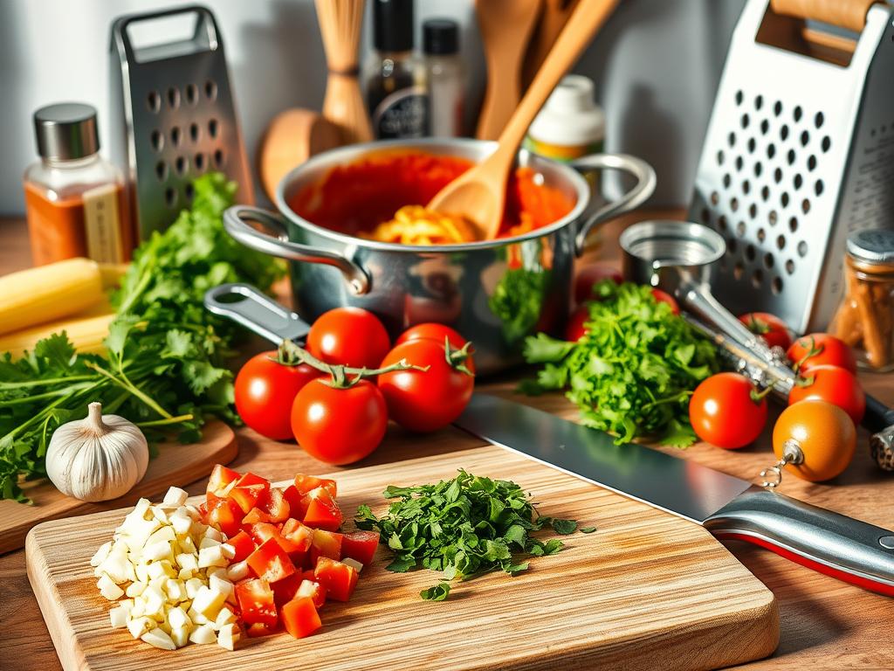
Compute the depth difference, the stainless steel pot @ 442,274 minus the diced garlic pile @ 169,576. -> Roughly 19.1 cm.
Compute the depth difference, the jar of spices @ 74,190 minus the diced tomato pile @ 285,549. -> Roughly 29.6 cm.
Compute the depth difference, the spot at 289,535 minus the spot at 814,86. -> Roughly -22.2 cm.
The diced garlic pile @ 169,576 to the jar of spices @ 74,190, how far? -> Roughly 40.4 cm in a straight line.
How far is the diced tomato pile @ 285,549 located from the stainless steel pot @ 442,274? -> Just about 23.9 cm.
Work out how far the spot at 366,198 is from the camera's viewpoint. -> 117.5 cm from the camera.
